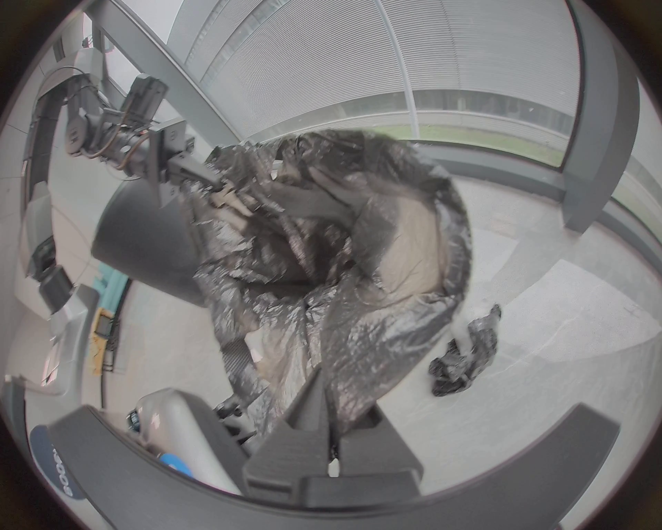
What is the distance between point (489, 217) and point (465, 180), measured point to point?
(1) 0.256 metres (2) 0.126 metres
2
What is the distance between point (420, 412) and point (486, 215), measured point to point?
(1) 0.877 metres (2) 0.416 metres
2
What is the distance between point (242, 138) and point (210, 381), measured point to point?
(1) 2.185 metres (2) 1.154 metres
2
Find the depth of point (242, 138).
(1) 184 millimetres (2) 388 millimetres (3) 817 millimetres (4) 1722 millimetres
3
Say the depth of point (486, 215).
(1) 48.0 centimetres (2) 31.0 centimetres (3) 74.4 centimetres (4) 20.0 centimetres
2
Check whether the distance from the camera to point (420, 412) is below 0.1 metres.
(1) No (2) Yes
1
